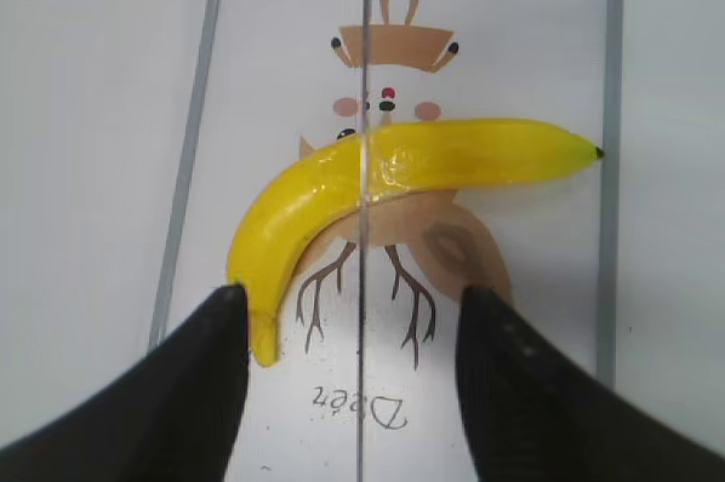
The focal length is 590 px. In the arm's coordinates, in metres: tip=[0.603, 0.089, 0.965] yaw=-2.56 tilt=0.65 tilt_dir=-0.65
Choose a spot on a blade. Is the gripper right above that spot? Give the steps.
Blade: pixel (365, 21)
Where the gripper would land: (434, 331)
Offset right in the picture ≈ -0.032 m
Offset up in the picture ≈ 0.163 m
Picture right, in the arm's axes = (cos(yaw), sin(yaw)) = (cos(-2.56), sin(-2.56)) = (-0.836, -0.549)
Picture up, in the arm's axes = (-sin(yaw), cos(yaw)) = (0.549, -0.836)
Move = offset right · picture right + offset up · picture up = -0.032 · (-0.836, -0.549) + 0.163 · (0.549, -0.836) = (0.116, -0.119) m
Target = tip + move = (0.603, 0.089) + (0.116, -0.119) = (0.719, -0.030) m
Length of the move = √(0.116² + (-0.119)²) = 0.166 m
Lined up (within 0.02 m)? 0.166 ≥ 0.02, so no
